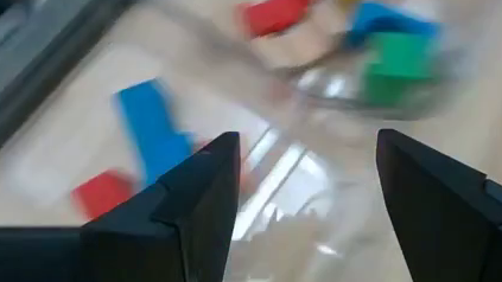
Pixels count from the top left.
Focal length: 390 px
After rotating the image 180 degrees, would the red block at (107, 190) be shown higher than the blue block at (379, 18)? yes
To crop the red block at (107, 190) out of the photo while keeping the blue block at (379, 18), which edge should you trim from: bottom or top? bottom
